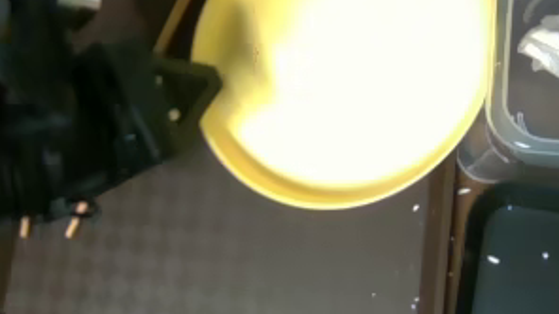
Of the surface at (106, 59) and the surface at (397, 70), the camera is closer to the surface at (106, 59).
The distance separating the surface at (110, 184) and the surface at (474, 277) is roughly 20.2 cm.
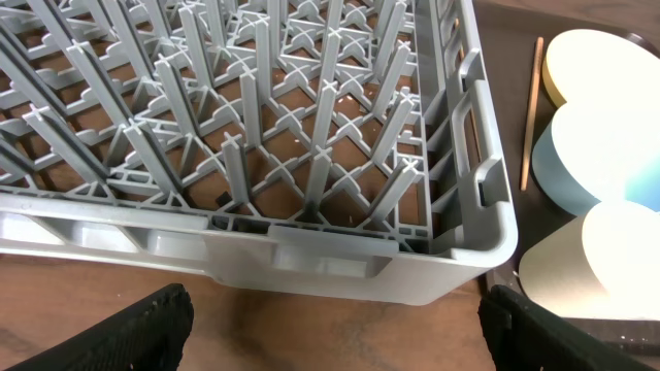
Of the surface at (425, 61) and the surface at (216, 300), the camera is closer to the surface at (216, 300).
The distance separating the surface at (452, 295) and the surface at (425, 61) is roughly 22.1 cm.
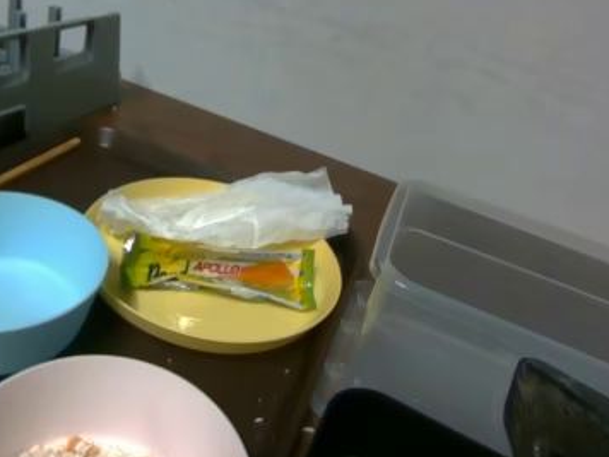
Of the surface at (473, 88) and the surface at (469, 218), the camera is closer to the surface at (469, 218).
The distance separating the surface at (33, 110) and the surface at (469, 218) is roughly 37.6 cm.
